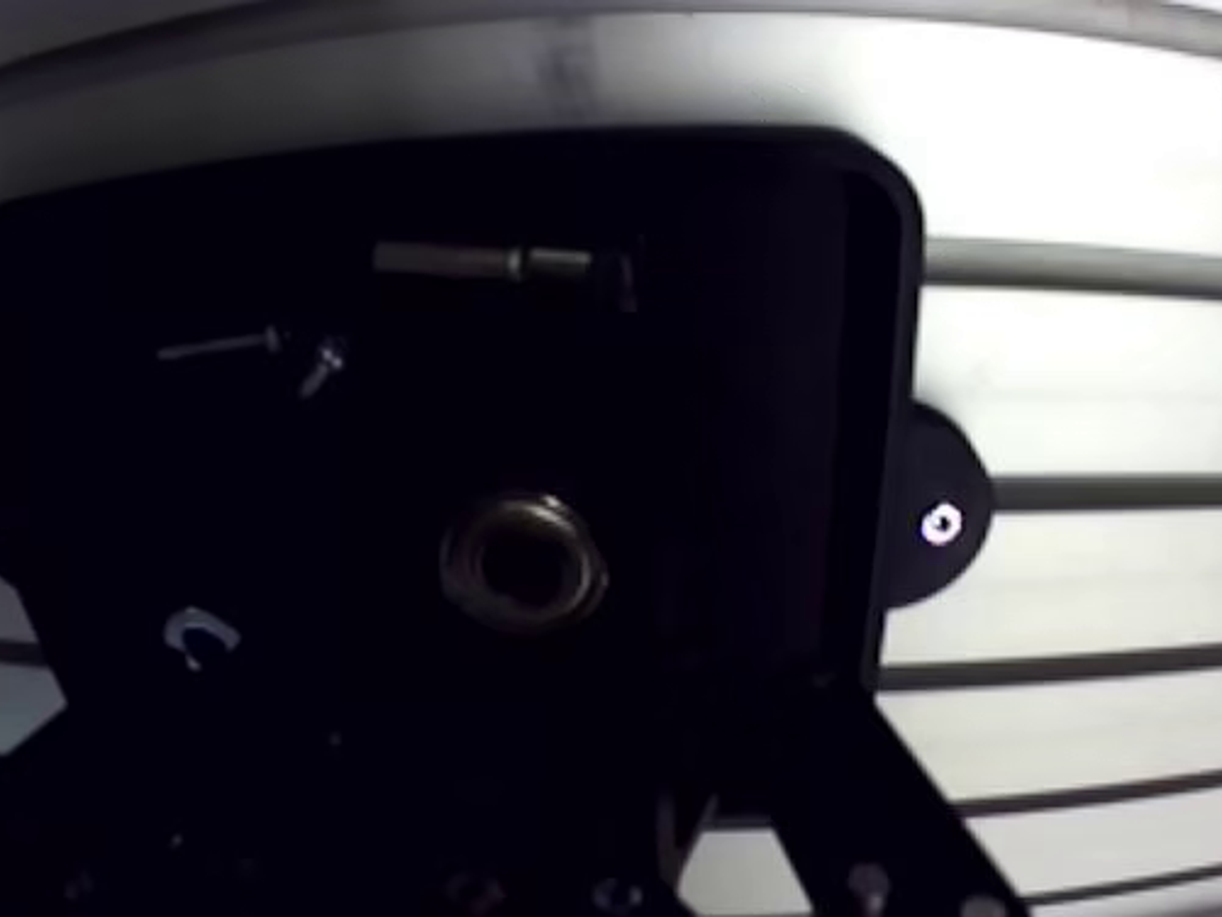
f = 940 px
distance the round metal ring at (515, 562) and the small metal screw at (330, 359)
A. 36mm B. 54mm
B. 54mm
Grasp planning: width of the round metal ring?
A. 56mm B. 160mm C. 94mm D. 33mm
D. 33mm
